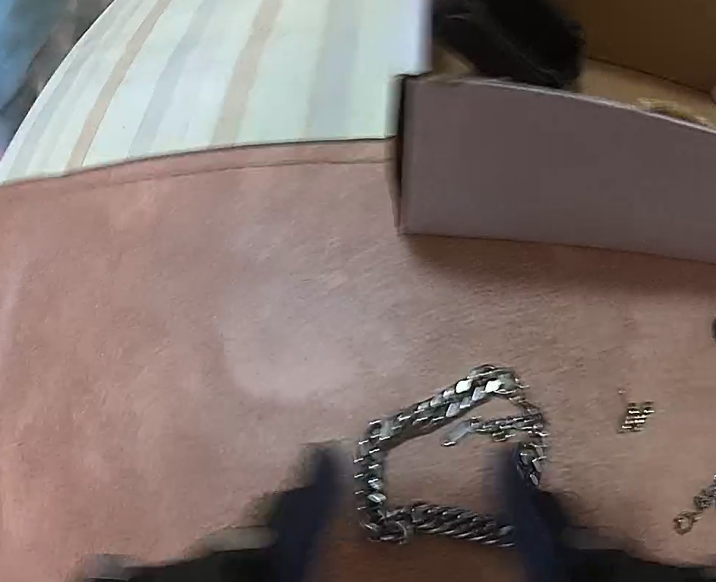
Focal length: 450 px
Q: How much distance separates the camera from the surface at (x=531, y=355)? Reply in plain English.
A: From the lens, the surface at (x=531, y=355) is about 133 millimetres away.
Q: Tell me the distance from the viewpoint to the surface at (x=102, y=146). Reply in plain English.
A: Along the camera's viewing axis, the surface at (x=102, y=146) is 183 millimetres out.
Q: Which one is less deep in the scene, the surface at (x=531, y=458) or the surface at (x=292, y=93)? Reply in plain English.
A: The surface at (x=531, y=458) and the surface at (x=292, y=93) differ in depth, and the closer of them is the surface at (x=531, y=458).
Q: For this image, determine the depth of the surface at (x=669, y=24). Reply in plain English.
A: The surface at (x=669, y=24) appears at a camera distance of 149 millimetres.
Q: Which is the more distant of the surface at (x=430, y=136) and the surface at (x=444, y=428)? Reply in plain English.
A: Measured from the camera, the farther of the surface at (x=430, y=136) and the surface at (x=444, y=428) is the surface at (x=444, y=428).
